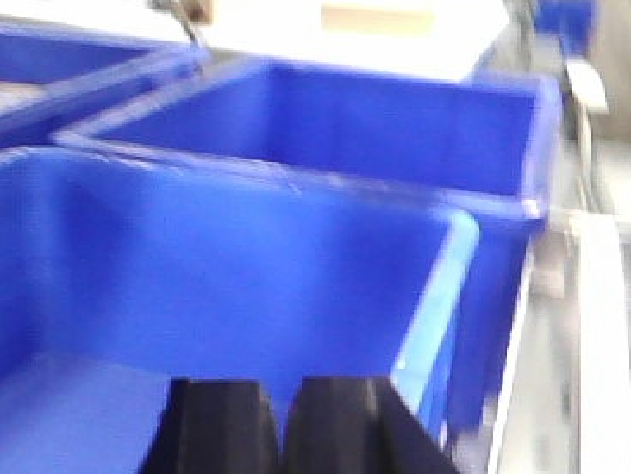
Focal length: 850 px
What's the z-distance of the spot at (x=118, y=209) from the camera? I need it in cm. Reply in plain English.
The spot at (x=118, y=209) appears at a camera distance of 56.4 centimetres.

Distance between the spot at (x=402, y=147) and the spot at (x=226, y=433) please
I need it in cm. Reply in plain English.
The distance of the spot at (x=402, y=147) from the spot at (x=226, y=433) is about 87.6 centimetres.

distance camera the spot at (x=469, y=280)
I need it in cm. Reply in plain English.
The spot at (x=469, y=280) appears at a camera distance of 56.5 centimetres.

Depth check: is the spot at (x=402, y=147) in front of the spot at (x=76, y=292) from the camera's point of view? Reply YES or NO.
NO

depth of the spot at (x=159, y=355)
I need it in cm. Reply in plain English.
In camera coordinates, the spot at (x=159, y=355) has a depth of 60.3 centimetres.

